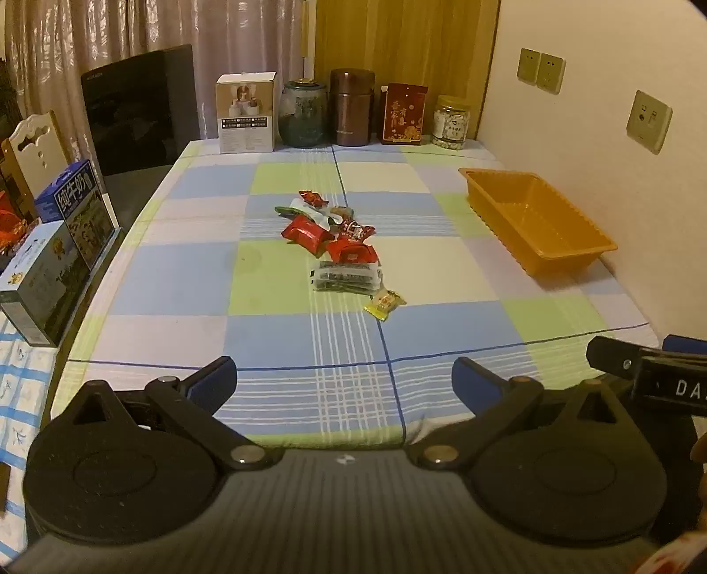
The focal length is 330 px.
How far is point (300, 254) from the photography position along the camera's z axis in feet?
1.538

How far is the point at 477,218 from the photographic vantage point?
1.861 feet

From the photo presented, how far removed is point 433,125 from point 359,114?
22.7 centimetres

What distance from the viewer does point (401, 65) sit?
74.7cm

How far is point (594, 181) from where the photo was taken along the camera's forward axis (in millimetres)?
494

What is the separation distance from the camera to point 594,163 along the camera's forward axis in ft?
1.585

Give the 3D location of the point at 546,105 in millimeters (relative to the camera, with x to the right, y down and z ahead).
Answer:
(470, -403, 584)

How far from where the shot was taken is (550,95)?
1.838 ft

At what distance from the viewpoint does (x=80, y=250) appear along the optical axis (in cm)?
72.9

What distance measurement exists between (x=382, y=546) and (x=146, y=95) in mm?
1075

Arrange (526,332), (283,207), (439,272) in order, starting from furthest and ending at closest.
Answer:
(283,207), (439,272), (526,332)

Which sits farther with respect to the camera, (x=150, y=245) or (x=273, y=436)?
(x=150, y=245)

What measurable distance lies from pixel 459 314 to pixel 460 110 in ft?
2.081

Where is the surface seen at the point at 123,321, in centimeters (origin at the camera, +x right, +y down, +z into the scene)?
(-27.9, 5.4, 35.2)

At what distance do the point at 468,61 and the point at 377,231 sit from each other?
66.0cm

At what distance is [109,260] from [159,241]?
59.6 centimetres

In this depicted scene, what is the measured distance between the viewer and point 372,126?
80.0 cm

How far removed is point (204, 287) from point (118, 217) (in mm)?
895

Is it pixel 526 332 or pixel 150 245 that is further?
pixel 150 245

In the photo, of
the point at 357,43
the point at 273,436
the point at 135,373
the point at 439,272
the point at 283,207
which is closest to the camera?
the point at 273,436

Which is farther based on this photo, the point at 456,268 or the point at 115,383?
the point at 456,268

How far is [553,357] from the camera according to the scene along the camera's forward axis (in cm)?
34.4

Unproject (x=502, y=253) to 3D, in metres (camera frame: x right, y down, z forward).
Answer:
(0.257, -0.042, 0.494)
